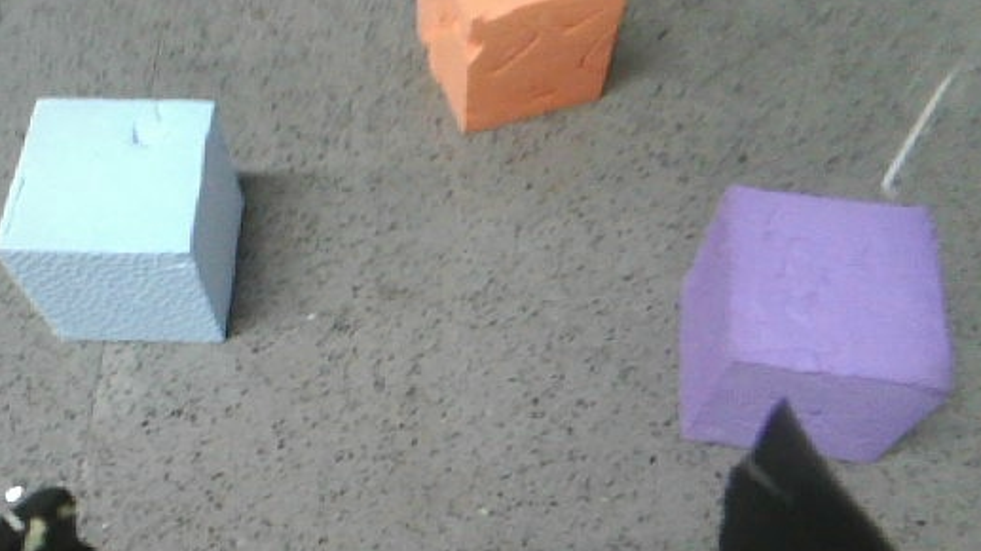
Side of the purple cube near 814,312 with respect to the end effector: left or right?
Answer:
Right
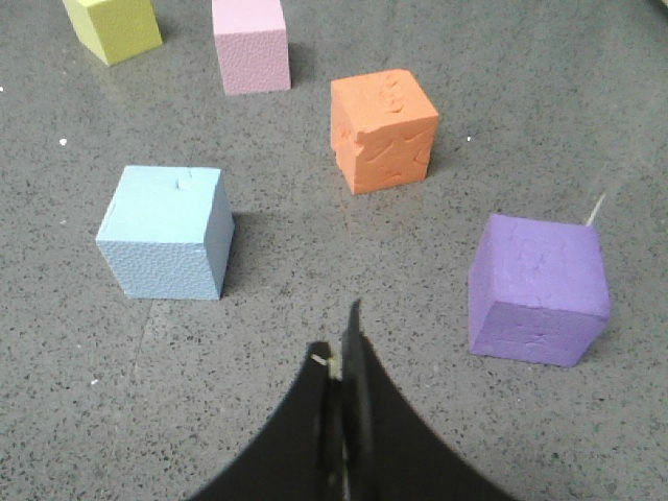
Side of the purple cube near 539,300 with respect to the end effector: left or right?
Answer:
Right
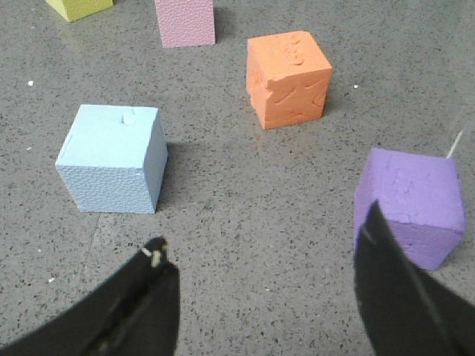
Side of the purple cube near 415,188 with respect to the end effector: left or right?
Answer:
Right
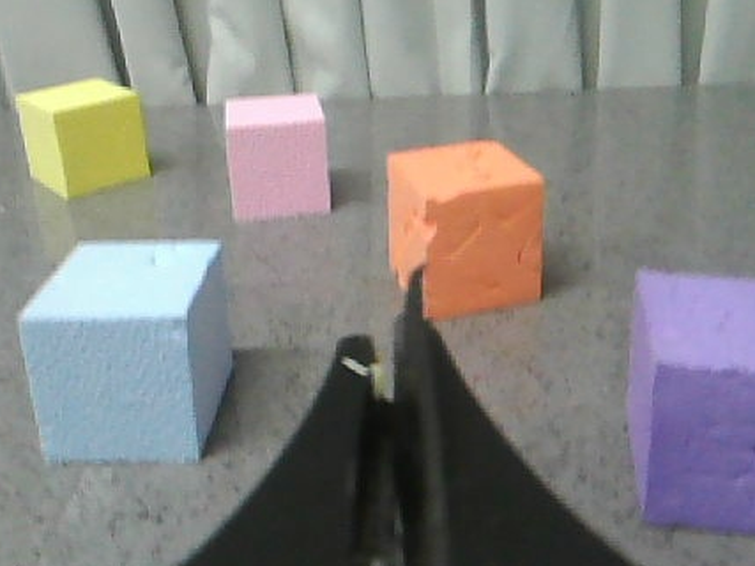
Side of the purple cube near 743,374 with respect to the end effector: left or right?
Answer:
Right
